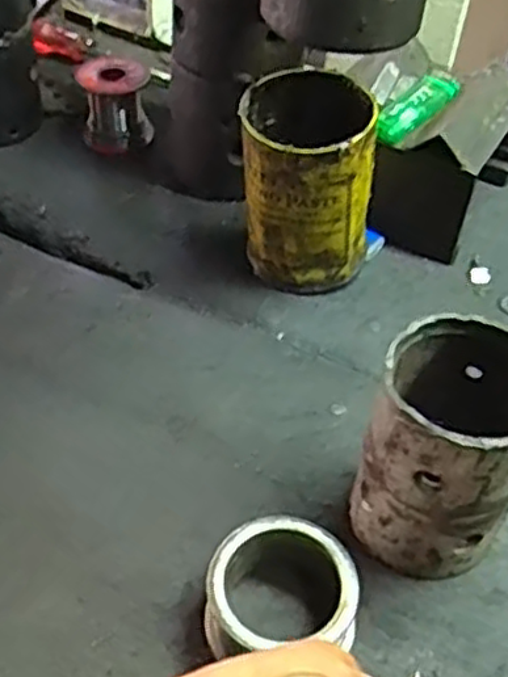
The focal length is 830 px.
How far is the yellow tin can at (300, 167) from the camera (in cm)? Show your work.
Edges: (308, 68), (308, 294)
Actual size ≈ 13.4 cm
Size in pixels = 294 - 68 = 226 px
Depth = focal length · actual size / size in pixels = 830 · 13.4 / 226 = 49.2 cm
